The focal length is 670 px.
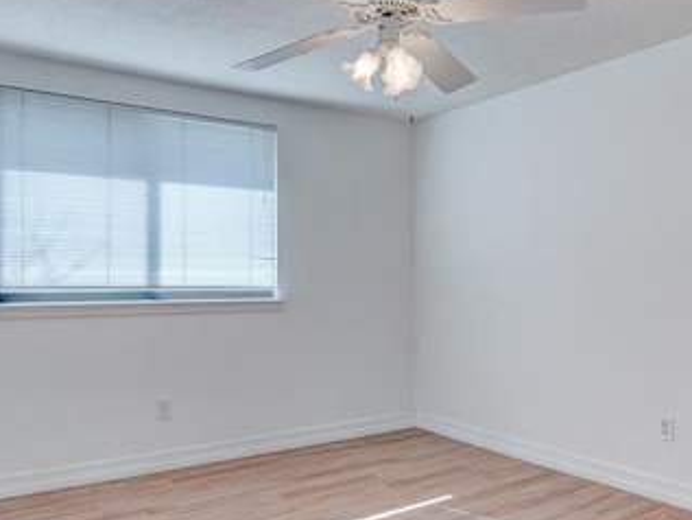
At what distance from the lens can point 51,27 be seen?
10.5ft

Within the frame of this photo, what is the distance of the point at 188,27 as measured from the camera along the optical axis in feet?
10.3

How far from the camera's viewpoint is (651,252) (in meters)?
3.32

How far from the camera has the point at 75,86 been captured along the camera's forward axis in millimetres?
3733

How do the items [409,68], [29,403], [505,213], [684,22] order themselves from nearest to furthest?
1. [409,68]
2. [684,22]
3. [29,403]
4. [505,213]

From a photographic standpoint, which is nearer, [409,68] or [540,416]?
[409,68]

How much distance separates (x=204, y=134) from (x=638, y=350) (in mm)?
2776

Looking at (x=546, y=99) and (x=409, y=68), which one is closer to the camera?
(x=409, y=68)

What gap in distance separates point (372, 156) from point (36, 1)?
240 cm

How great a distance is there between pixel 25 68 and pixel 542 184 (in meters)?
2.88

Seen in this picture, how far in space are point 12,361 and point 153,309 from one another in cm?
76

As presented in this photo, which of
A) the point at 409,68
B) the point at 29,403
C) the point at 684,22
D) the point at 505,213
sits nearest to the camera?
the point at 409,68

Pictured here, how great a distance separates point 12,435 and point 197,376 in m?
1.01

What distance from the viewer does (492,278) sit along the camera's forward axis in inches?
169

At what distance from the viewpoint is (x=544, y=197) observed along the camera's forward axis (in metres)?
3.93

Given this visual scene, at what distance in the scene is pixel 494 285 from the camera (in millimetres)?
4270

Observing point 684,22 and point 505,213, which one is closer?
point 684,22

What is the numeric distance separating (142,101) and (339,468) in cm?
239

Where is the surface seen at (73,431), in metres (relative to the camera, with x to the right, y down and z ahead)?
(-1.46, 0.93, 3.65)

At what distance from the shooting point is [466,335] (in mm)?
4491

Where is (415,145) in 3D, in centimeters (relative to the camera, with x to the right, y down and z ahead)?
(52, -83, 495)

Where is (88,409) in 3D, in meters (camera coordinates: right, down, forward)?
(-1.40, 0.82, 3.70)

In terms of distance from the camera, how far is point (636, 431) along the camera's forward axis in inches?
132
